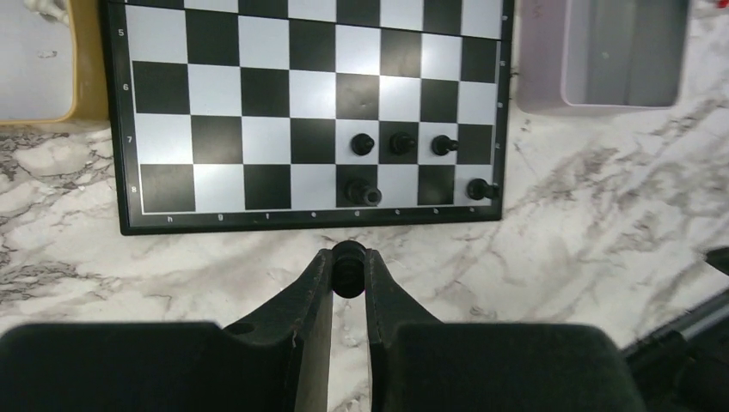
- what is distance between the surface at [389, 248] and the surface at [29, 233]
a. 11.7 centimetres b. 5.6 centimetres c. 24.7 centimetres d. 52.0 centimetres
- c
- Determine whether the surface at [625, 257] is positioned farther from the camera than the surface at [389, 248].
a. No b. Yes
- b
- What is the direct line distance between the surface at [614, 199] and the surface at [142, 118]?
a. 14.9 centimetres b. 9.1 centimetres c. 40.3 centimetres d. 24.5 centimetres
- c
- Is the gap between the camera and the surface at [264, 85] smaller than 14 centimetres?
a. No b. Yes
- a
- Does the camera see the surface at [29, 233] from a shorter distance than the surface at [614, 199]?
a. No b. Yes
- b
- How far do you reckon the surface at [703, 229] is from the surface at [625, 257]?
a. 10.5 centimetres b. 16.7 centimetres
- a
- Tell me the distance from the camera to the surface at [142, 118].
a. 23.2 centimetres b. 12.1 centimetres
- a
